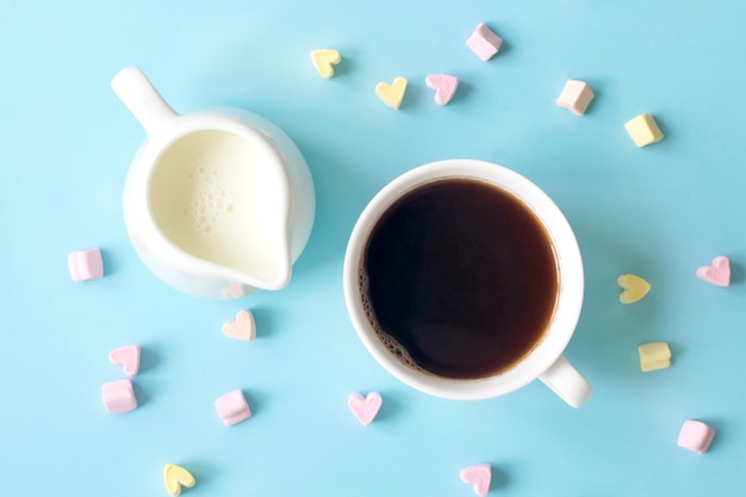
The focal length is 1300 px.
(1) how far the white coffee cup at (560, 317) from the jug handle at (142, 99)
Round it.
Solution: The distance is about 18 centimeters.
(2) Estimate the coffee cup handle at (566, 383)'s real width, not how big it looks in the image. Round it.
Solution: About 1 centimeter across.
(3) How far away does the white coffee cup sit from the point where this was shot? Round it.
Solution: The camera is 48 centimeters from the white coffee cup.
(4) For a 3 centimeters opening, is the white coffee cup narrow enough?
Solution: No
